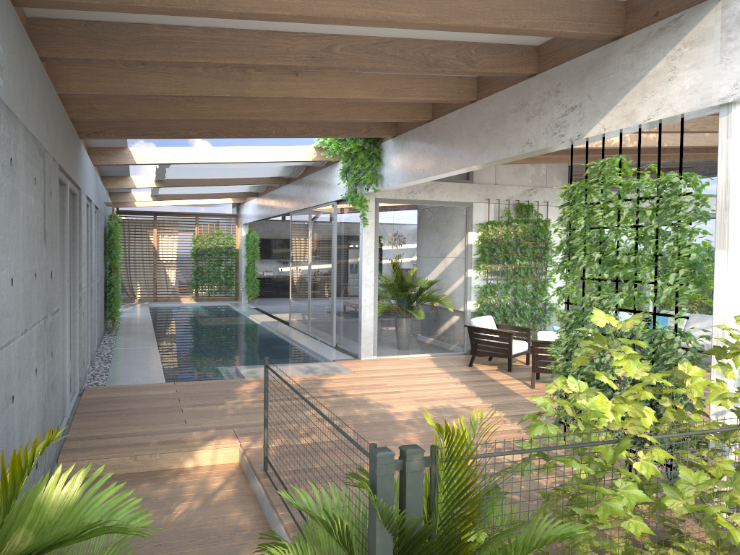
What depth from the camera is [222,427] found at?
20.8ft

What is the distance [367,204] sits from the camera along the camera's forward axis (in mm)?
10177

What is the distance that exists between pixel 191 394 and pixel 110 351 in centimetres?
404

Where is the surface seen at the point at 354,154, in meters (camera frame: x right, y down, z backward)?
(-0.25, -1.99, -10.36)

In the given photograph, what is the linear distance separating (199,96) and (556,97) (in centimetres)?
325

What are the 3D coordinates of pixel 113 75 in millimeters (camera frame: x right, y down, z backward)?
(-2286, -1803, -5720)

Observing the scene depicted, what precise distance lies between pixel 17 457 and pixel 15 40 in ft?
8.27

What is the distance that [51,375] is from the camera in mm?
5002

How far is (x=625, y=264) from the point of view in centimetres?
498

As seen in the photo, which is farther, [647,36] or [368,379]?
[368,379]

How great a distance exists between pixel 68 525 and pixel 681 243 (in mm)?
3971

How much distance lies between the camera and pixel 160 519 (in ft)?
15.0

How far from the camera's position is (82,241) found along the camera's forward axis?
25.6 feet

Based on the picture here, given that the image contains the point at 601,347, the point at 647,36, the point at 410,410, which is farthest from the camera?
the point at 410,410

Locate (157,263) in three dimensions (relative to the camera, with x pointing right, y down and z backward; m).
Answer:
(-7.37, -0.49, -22.28)

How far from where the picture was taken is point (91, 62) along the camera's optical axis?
4729 millimetres

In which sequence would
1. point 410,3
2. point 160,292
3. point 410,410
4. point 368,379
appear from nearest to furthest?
point 410,3
point 410,410
point 368,379
point 160,292

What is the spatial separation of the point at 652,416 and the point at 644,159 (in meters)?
9.71

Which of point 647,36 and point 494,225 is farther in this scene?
point 494,225

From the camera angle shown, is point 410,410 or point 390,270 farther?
point 390,270

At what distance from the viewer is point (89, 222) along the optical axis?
378 inches

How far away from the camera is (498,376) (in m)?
9.17

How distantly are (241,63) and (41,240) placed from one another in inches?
77.9
